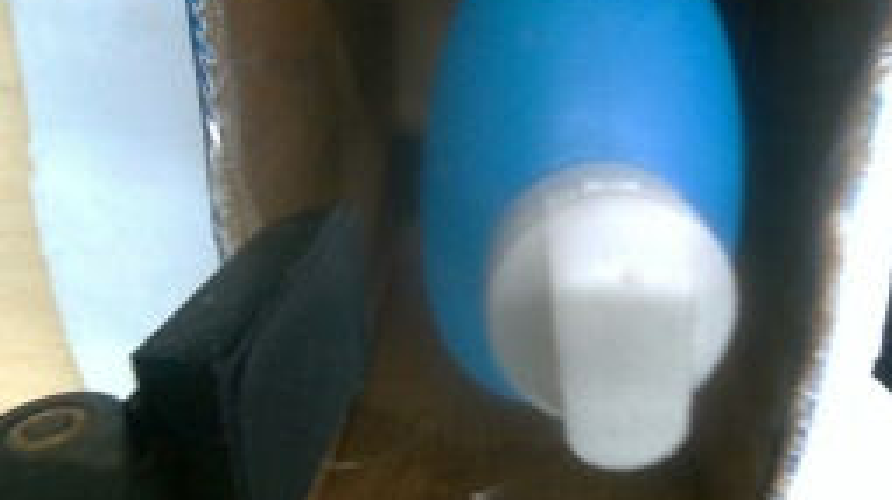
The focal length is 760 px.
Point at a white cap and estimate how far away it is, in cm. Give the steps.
Position in the image: (610, 298)
Opposite edges: (519, 204), (692, 397)
Size in pixels = √((692 - 519)² + (397 - 204)²) = 259 px
Actual size ≈ 3.2 cm
Depth = focal length × actual size / size in pixels = 760 × 3.2 / 259 = 9.4 cm
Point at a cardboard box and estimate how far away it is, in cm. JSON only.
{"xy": [446, 459], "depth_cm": 18.5}
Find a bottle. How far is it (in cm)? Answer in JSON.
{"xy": [585, 120], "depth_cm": 10.7}
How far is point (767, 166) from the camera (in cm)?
14.6
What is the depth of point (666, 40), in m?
0.114
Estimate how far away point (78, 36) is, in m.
0.268
